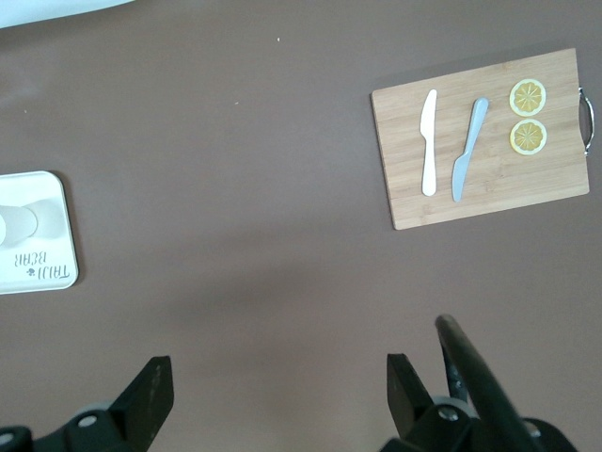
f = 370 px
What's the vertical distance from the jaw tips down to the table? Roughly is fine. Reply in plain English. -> The drop is 489 mm.
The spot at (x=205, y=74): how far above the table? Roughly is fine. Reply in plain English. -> Its height is 0 mm.
